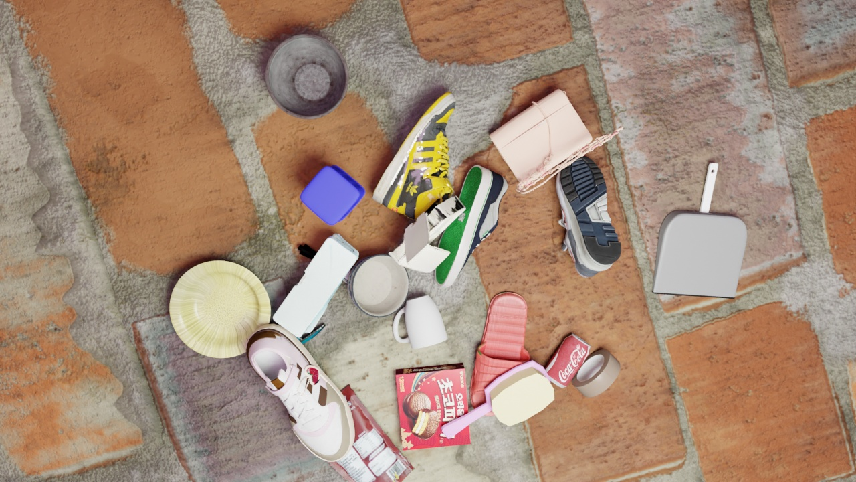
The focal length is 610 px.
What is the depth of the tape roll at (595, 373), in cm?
117.1
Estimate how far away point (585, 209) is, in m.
1.091
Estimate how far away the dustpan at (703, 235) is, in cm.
118.1
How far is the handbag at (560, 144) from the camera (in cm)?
106.6
